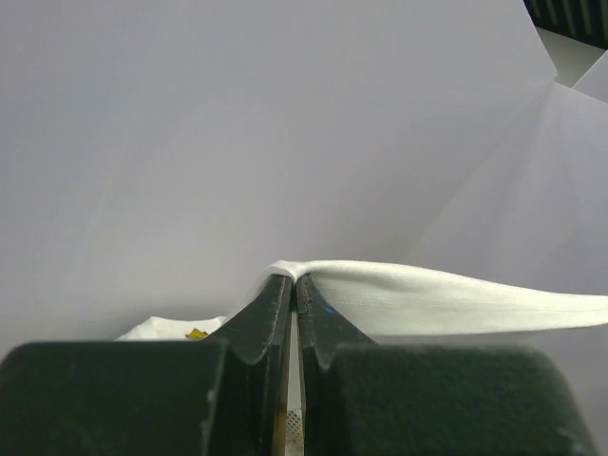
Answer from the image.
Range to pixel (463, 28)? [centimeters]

The depth is 60.5 centimeters.

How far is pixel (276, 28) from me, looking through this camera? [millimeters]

Around 432 millimeters.

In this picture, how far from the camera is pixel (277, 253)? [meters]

It's 0.725 meters away.

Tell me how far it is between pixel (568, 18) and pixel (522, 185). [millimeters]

About 3703 millimeters, straight-line.

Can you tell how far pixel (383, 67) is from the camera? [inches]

Pixel (383, 67) sits about 22.1 inches away.

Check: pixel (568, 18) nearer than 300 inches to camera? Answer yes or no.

Yes

